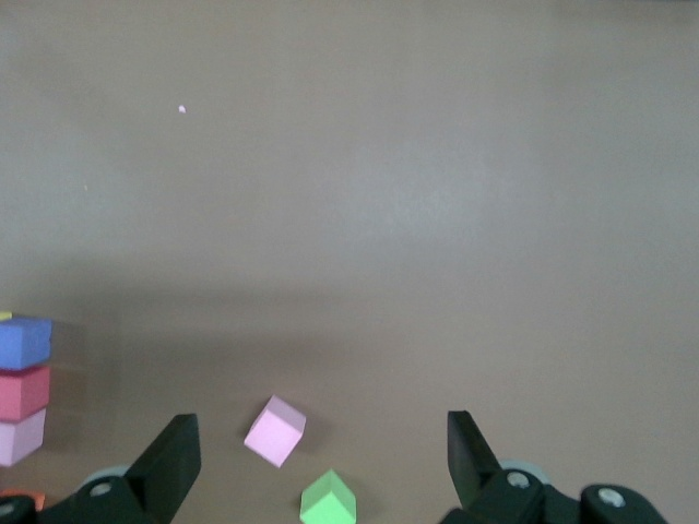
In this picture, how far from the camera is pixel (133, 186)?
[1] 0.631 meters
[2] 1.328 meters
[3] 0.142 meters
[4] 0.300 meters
[1] 0.631 meters
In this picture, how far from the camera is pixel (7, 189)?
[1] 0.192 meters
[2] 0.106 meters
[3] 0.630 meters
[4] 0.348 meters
[3] 0.630 meters
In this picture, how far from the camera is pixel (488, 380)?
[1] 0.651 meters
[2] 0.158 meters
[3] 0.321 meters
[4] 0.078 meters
[1] 0.651 meters
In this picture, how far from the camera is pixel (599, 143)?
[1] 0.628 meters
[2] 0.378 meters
[1] 0.628 meters
